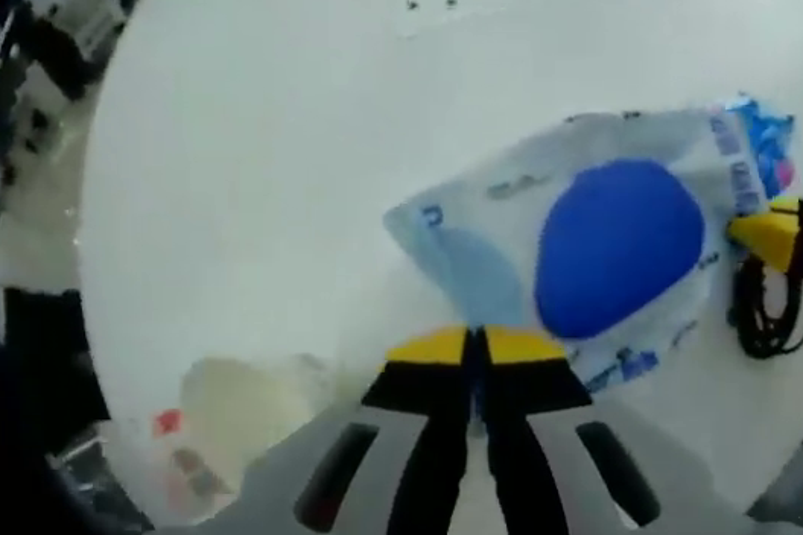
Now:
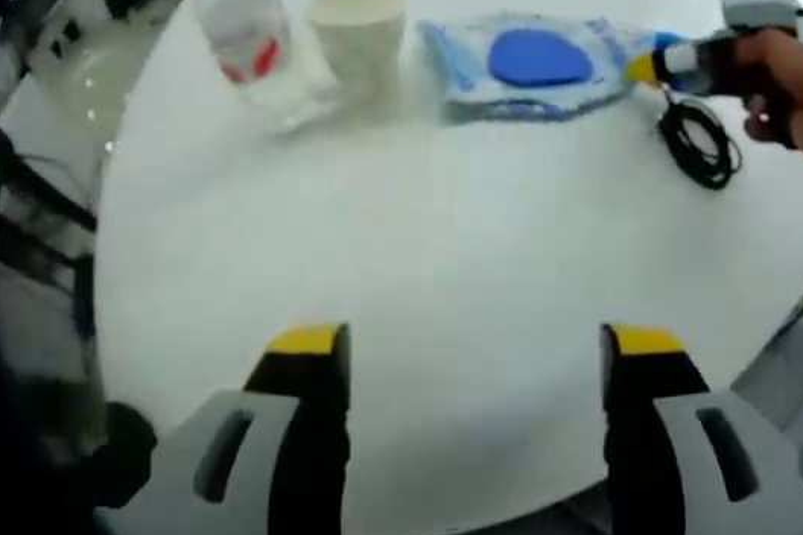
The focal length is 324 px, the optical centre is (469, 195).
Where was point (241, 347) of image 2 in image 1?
out of view
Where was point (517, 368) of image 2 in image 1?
out of view
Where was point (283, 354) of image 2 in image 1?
on the gripper
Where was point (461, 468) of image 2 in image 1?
out of view
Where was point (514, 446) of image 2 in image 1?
out of view
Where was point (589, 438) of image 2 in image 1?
out of view
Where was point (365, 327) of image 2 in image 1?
out of view
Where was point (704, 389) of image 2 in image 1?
on the gripper
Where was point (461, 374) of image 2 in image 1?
out of view
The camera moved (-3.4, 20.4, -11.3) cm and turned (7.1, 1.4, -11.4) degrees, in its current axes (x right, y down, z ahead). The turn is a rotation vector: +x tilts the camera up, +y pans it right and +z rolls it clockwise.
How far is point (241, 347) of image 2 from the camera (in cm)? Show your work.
Match in image 1: out of view, so can't triangulate
Depth by eye ≈ 15.2 cm
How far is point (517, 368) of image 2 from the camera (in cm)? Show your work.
Match in image 1: out of view, so can't triangulate
Depth by eye ≈ 17.6 cm
